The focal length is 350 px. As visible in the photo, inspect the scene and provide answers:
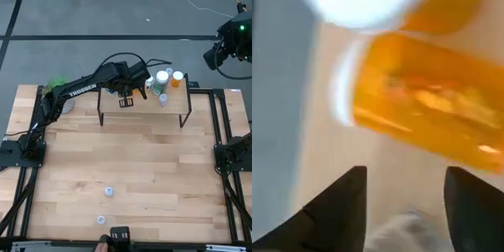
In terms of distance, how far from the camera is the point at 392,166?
17.9 cm

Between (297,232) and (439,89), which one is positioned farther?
(439,89)

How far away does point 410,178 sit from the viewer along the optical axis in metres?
0.174

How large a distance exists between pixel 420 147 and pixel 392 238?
0.048 meters

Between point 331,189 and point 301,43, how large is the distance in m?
1.549

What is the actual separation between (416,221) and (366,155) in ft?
0.137

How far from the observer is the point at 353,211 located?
0.259 ft

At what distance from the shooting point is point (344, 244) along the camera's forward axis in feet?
0.232

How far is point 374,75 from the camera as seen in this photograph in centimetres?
16.1

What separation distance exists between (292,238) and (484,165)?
11.0 cm

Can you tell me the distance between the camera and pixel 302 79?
157.8 centimetres

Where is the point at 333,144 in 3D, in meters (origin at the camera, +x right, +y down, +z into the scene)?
(-0.024, 0.011, 0.195)

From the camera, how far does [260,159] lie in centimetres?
180.0

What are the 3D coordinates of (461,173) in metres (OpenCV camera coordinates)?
(0.023, 0.013, 0.098)

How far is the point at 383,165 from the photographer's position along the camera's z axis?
181 millimetres

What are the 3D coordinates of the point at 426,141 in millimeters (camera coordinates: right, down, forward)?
(22, 7, 160)

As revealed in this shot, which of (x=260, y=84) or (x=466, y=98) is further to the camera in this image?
(x=260, y=84)

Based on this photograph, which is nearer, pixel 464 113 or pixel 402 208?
pixel 464 113

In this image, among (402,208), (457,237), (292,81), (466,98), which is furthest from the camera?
(292,81)

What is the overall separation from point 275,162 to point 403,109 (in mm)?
1682

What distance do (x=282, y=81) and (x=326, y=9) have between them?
63.30 inches

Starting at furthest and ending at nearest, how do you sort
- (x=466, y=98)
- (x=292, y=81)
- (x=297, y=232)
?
(x=292, y=81)
(x=466, y=98)
(x=297, y=232)

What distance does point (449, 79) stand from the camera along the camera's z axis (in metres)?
0.154
